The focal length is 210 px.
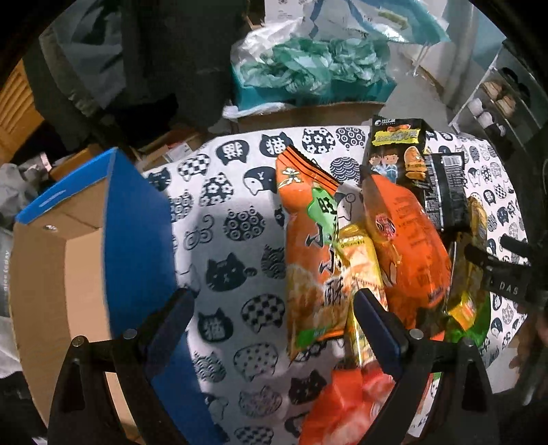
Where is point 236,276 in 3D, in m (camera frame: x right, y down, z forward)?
(-0.033, 0.042, 0.188)

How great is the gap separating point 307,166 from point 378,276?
0.12 m

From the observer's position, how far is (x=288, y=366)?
169 millimetres

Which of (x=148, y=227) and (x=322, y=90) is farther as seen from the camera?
(x=322, y=90)

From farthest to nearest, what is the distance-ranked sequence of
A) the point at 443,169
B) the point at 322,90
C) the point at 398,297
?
the point at 322,90 > the point at 443,169 > the point at 398,297

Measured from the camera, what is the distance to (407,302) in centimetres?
14.5

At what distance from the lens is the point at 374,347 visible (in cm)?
7.7

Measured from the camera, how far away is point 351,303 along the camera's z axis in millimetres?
167

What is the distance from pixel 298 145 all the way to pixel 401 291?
19.0 cm

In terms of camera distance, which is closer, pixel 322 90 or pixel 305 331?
pixel 305 331

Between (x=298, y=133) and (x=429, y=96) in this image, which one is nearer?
(x=298, y=133)

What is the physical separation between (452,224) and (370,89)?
0.32 meters

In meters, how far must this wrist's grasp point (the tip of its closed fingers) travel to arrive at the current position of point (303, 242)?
0.04

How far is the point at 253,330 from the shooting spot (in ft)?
0.57

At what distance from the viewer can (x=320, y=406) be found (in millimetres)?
109

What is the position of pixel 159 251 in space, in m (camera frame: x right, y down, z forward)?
(-0.104, 0.019, 0.174)

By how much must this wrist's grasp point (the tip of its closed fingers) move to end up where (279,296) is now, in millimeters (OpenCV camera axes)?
(7, 26, 60)

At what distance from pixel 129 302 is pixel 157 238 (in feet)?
0.26

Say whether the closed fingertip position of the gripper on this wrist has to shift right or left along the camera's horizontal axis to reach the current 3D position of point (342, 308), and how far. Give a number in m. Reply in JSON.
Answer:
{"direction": "right", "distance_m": 0.054}

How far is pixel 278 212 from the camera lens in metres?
0.22

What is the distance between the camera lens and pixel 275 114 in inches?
13.46

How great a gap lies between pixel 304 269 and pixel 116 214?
13.6cm

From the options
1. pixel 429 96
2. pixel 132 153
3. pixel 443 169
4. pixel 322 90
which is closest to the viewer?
pixel 443 169

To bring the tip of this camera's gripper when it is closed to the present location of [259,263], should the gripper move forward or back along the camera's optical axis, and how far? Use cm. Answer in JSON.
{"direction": "forward", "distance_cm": 6.6}

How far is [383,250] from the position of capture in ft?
0.57

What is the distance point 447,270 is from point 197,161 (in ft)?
0.93

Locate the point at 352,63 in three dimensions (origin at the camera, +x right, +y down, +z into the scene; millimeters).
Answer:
(134, -279, 248)
